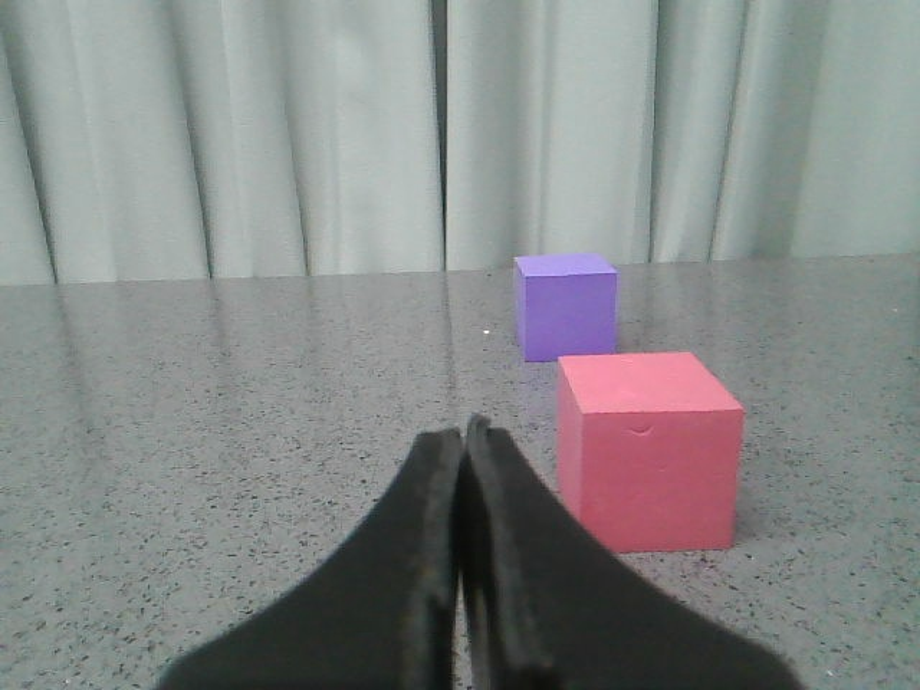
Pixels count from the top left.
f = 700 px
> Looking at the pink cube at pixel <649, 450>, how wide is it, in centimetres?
To fit around the pink cube at pixel <649, 450>, the fingers should spread 7.7 centimetres.
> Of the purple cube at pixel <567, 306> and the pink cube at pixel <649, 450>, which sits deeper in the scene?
Looking at the purple cube at pixel <567, 306> and the pink cube at pixel <649, 450>, the one further back is the purple cube.
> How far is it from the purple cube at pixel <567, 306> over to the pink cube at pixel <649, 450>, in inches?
Straight-line distance, the purple cube at pixel <567, 306> to the pink cube at pixel <649, 450>: 8.2 inches.
